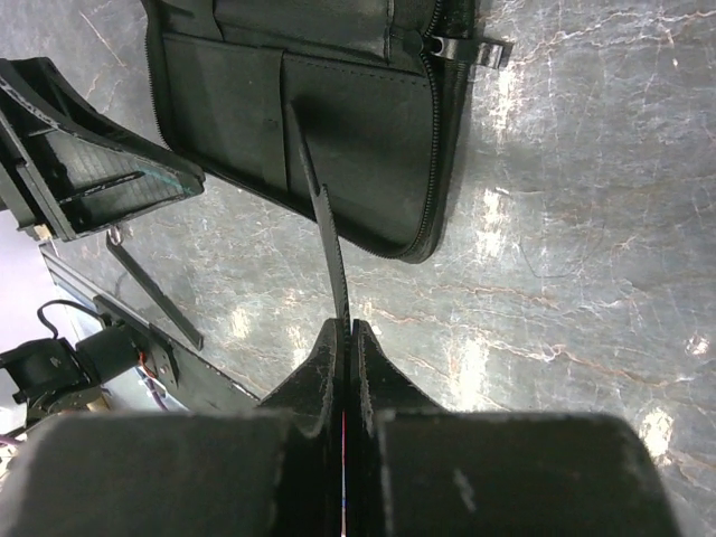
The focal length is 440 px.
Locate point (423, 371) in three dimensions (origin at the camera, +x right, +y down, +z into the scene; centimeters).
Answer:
(4.1, 6.2, 26.6)

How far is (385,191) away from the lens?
0.736 feet

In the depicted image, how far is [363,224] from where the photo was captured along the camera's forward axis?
0.801 feet

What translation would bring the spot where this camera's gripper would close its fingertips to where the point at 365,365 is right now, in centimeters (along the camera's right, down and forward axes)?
(0.4, 0.2, -4.7)

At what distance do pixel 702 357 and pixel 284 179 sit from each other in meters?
0.218

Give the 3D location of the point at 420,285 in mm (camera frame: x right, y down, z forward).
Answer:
(35, 9, 239)

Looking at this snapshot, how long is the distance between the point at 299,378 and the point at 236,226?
253 millimetres

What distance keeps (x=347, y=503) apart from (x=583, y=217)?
147 mm

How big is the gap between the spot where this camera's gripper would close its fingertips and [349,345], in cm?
3.0

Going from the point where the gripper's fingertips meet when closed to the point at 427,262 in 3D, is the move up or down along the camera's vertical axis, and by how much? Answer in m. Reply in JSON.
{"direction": "up", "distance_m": 0.025}

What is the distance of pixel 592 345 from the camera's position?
0.190 m

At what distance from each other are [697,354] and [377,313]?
0.516 feet

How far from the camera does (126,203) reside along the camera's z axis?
0.277 m

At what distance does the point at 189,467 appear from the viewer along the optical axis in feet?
0.105

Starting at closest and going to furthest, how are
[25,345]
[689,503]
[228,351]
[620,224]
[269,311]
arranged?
[620,224] < [689,503] < [269,311] < [228,351] < [25,345]

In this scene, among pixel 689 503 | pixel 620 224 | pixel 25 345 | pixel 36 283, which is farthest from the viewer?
pixel 36 283

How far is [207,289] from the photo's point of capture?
1.326 feet

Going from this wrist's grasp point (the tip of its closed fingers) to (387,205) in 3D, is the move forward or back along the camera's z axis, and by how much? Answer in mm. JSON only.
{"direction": "forward", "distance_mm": 78}

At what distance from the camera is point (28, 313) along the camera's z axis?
2.508 feet

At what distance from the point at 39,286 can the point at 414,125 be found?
82.6 cm

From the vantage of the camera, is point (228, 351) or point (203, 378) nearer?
point (228, 351)

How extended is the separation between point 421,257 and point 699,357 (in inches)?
4.81

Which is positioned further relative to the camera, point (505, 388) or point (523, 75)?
point (505, 388)

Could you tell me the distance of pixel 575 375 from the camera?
0.660ft

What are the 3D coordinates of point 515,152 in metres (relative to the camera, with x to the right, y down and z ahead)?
(0.065, -0.048, 0.177)

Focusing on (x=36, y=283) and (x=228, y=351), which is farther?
(x=36, y=283)

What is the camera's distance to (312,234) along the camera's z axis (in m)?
0.278
